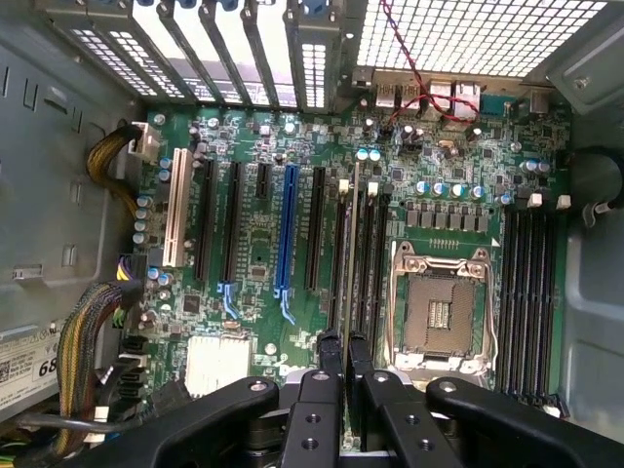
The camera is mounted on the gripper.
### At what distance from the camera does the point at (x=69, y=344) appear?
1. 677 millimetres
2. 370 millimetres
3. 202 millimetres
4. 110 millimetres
3

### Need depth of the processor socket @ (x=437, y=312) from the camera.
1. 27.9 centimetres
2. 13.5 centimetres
1

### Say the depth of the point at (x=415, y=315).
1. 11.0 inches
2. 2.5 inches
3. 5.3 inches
1

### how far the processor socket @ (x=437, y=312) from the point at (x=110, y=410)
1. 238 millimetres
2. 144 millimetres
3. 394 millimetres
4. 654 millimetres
1

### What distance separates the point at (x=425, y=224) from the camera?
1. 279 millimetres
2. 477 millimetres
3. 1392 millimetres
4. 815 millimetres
1

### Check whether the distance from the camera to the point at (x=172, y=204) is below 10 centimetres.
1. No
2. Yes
1

